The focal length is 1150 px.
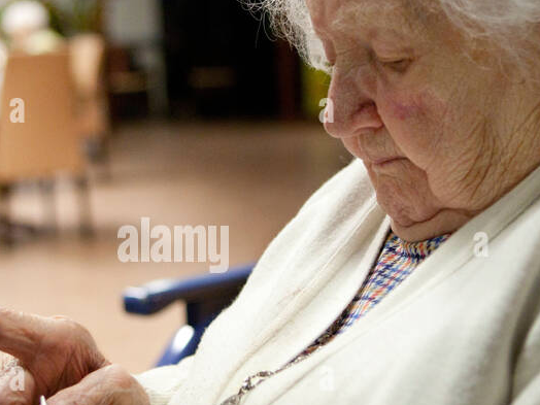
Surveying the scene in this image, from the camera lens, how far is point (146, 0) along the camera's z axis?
637 inches

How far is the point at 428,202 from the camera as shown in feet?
3.48

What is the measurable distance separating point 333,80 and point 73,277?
462cm

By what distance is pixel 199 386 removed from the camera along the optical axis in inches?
44.9

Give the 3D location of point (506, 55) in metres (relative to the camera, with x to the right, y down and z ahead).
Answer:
(0.19, -0.12, 0.95)

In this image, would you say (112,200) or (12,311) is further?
(112,200)

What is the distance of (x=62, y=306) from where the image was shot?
482 cm

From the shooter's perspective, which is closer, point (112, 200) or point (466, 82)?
point (466, 82)

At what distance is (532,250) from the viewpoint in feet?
2.92

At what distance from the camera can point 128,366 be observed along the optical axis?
384cm

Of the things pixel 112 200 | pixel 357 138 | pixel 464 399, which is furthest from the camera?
pixel 112 200

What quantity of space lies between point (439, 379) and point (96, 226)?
6.36 metres

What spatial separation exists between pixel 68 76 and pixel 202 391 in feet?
17.7

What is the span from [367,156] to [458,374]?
0.27 metres

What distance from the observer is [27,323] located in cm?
118

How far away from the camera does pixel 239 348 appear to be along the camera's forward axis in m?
1.13

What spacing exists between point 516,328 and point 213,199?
6.82 meters

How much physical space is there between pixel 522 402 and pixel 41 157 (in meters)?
5.70

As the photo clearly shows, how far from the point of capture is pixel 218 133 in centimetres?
1275

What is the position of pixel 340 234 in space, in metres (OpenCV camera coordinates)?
(0.07, 0.03, 1.20)

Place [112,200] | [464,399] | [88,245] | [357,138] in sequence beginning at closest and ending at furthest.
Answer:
1. [464,399]
2. [357,138]
3. [88,245]
4. [112,200]

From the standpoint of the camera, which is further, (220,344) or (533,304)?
(220,344)

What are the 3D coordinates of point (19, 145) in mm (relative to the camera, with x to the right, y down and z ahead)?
(-1381, -314, 6287)
